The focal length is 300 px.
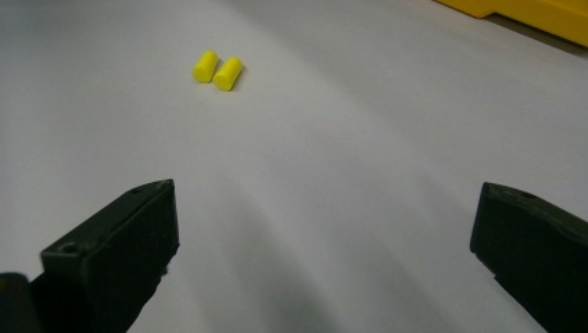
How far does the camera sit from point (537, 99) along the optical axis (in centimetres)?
16.4

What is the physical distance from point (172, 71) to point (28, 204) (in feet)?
0.391

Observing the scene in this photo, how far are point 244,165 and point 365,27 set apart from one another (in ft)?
0.462

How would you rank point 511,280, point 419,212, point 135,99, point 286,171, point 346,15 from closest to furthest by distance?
point 511,280, point 419,212, point 286,171, point 135,99, point 346,15

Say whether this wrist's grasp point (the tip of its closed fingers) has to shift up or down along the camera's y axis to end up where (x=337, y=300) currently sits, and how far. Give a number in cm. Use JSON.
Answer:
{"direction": "down", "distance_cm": 4.6}

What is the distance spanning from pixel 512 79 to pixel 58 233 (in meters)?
0.261

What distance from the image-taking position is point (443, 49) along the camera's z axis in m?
0.196

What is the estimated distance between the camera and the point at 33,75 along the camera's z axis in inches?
9.27

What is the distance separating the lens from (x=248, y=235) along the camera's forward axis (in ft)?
0.456

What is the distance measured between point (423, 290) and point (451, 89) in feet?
0.387

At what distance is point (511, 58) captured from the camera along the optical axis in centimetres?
18.4

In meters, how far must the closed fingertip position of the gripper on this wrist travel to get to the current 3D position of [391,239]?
0.045

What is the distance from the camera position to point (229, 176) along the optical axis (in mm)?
159

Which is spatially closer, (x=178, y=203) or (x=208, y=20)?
(x=178, y=203)

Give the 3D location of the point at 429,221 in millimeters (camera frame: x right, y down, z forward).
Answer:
(60, 24, 132)

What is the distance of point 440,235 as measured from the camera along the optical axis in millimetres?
129

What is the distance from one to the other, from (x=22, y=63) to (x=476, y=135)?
33.9cm

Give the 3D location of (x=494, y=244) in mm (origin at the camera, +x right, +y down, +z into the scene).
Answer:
(54, 21, 81)

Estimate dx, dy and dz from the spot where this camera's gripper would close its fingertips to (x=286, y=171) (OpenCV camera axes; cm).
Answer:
(-1.3, -0.4, 4.4)

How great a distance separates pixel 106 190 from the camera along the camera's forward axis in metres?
0.163

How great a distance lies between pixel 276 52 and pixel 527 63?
15.8 cm

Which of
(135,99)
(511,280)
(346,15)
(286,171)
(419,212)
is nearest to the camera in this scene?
(511,280)

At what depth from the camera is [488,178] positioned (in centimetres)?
14.1

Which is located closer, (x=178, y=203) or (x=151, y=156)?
(x=178, y=203)

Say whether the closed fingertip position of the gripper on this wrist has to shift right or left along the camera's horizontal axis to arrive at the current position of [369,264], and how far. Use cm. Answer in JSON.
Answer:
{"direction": "right", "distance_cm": 2.3}

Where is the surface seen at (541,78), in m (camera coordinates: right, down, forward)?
(0.142, -0.051, 0.172)

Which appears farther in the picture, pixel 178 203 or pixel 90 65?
pixel 90 65
